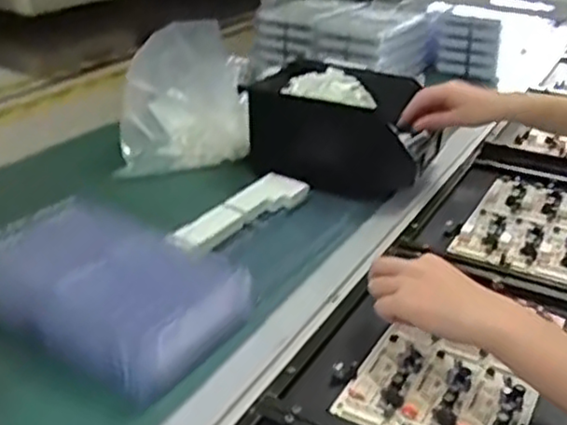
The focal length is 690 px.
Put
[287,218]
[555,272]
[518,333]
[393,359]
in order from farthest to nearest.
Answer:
[287,218]
[555,272]
[393,359]
[518,333]

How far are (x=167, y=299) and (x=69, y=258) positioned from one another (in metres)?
0.097

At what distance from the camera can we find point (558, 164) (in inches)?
35.55

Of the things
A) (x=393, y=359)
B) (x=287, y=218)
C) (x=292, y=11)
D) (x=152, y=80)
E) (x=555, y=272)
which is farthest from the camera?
(x=292, y=11)

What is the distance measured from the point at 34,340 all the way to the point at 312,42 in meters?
0.756

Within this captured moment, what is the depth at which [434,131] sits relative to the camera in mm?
856

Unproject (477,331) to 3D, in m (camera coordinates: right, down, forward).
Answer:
(0.144, 0.088, 0.506)

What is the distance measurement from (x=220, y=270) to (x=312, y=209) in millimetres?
219

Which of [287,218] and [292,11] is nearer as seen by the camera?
[287,218]

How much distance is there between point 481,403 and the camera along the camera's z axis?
1.746ft

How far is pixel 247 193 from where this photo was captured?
0.775m

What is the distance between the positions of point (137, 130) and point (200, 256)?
0.318 m

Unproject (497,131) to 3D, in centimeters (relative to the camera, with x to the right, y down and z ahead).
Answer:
(30.6, -11.5, 96.9)

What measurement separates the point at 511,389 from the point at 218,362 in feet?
0.754

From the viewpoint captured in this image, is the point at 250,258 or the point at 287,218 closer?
the point at 250,258

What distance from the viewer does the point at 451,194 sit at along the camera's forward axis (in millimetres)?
845

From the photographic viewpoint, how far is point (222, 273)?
0.589m

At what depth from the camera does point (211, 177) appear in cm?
87.6

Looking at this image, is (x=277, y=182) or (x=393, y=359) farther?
(x=277, y=182)

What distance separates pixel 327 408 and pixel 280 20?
83.7cm

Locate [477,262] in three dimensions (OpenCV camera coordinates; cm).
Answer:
(20.2, 5.2, 70.6)

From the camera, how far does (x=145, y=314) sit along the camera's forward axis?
542 millimetres

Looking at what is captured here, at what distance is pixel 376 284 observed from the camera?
0.567 m
